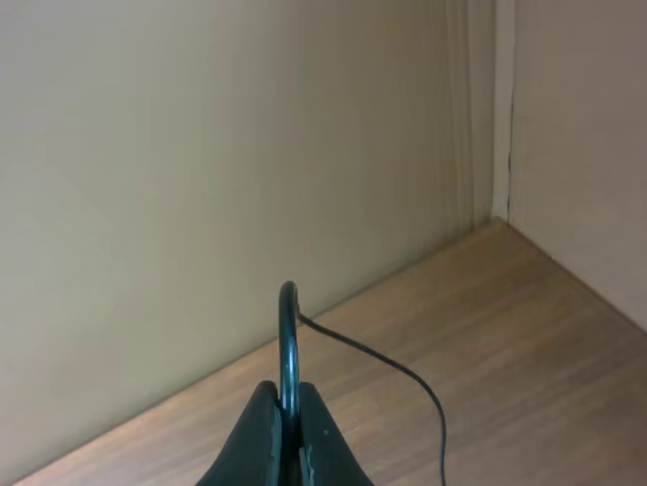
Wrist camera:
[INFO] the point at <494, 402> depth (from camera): 53.1 centimeters
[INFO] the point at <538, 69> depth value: 48.6 centimeters
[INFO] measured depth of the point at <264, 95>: 44.3 centimeters
